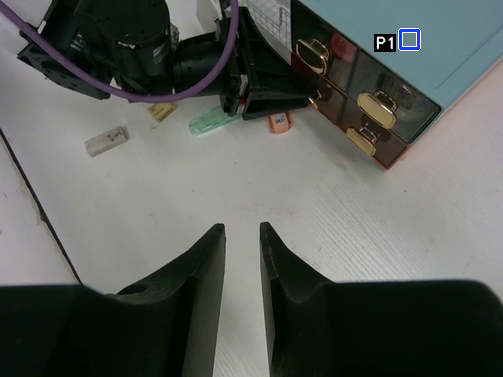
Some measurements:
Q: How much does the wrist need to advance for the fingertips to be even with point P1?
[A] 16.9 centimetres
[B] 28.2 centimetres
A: A
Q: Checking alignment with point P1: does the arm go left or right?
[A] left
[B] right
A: B
